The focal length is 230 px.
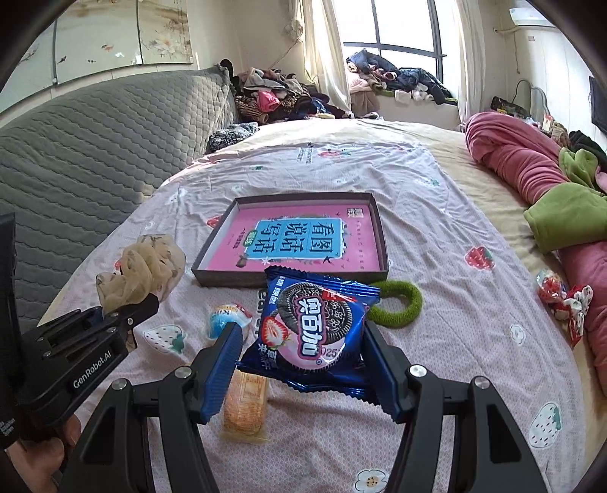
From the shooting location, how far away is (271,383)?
0.227 meters

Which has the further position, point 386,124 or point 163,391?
point 386,124

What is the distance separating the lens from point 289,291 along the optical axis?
0.394 feet

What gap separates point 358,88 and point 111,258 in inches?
104.63

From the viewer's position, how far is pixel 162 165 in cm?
81.9

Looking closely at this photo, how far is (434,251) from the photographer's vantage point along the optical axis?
346 millimetres

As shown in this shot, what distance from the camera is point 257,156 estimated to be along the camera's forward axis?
2.582 ft

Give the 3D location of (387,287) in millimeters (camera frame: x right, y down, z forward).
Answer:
(114, 29, 294)

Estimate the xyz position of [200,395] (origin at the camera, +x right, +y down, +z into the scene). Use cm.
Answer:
(-3.3, 4.2, 6.2)

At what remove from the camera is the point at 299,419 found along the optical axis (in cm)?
19.6

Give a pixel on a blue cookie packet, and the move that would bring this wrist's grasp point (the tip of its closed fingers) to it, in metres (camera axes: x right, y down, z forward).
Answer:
[315, 330], offset (0.005, -0.006, -0.024)

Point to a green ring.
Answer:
(402, 303)

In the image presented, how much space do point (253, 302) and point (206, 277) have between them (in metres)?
0.091

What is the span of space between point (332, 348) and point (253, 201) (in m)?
0.463

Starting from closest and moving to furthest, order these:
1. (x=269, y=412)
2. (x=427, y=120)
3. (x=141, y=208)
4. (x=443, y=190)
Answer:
1. (x=269, y=412)
2. (x=443, y=190)
3. (x=141, y=208)
4. (x=427, y=120)

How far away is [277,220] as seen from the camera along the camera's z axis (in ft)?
1.534

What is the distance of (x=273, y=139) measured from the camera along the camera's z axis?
105.9 centimetres

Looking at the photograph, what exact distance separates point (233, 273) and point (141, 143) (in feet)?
2.726

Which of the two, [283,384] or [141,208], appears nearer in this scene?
[283,384]

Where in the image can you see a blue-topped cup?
(227, 319)
